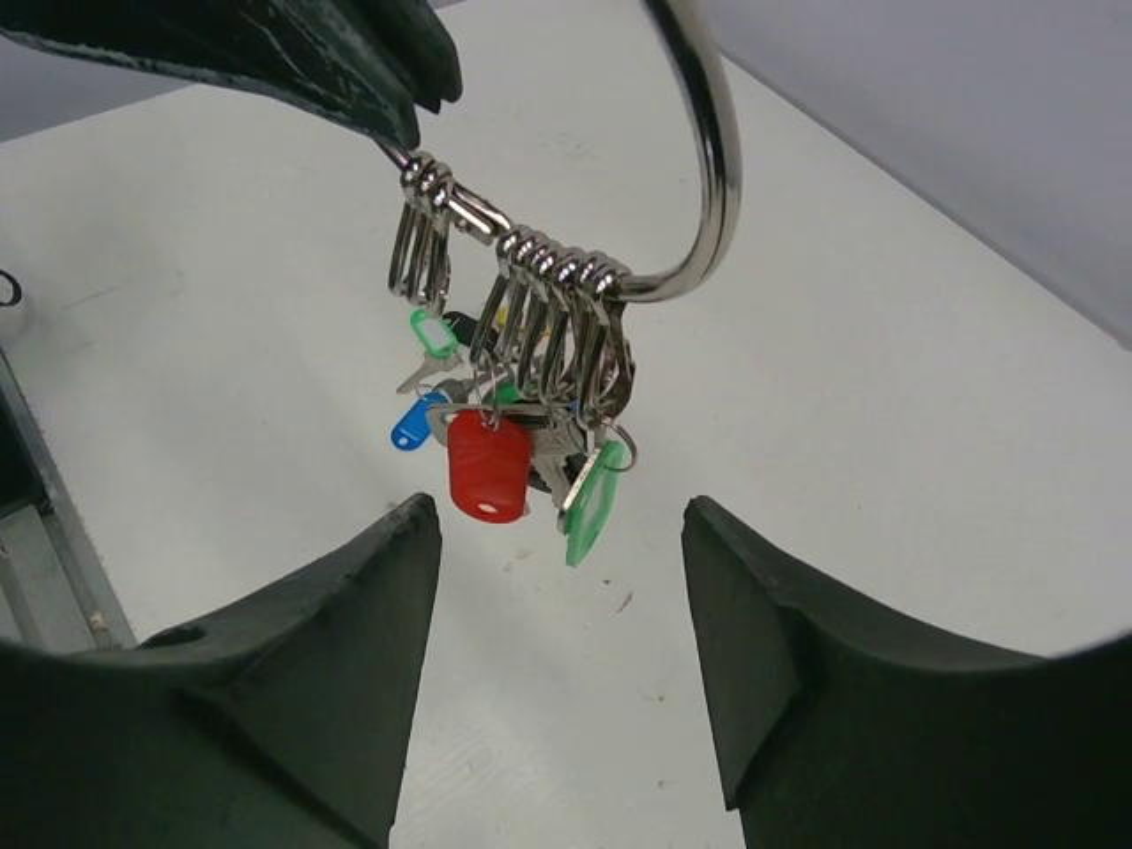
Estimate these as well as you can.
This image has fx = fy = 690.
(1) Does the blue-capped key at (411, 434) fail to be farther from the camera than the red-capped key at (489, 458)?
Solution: no
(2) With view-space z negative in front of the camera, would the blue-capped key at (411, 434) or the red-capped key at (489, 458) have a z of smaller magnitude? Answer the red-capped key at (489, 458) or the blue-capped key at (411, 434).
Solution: the red-capped key
